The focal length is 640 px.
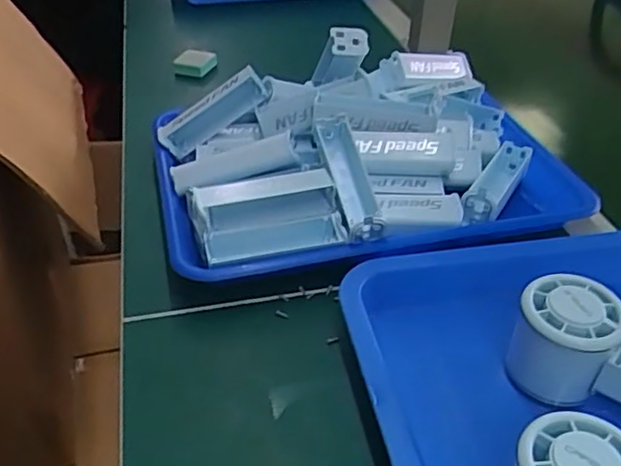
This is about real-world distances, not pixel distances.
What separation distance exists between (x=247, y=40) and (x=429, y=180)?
1.821ft

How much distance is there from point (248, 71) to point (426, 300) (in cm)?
25.1

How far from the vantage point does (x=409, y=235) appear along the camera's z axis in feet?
1.505

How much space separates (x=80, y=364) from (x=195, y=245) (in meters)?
0.414

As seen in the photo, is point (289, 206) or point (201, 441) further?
point (289, 206)

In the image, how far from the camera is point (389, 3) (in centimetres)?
98.2

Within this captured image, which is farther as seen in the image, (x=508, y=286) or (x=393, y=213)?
(x=393, y=213)

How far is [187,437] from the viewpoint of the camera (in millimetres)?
359

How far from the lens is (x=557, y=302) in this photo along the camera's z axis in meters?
0.363

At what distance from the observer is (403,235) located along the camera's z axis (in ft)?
1.510

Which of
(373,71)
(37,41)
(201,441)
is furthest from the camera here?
(37,41)

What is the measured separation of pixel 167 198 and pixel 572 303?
0.985 feet

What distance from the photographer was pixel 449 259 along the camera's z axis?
0.430 m

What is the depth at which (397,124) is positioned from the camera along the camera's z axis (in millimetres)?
501

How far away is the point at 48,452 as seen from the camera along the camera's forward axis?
67.4cm

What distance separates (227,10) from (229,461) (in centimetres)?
73.2

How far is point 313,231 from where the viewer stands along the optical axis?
1.492ft

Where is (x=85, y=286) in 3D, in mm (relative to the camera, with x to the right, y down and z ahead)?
(-334, 79, 945)

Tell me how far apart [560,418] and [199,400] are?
0.201m

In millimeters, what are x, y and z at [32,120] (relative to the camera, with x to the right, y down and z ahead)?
(-249, -101, 570)

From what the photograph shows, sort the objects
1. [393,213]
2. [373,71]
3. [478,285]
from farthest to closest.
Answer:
[373,71]
[393,213]
[478,285]

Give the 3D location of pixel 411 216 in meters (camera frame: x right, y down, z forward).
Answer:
(0.077, -0.013, 0.484)

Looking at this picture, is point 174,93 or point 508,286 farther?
point 174,93
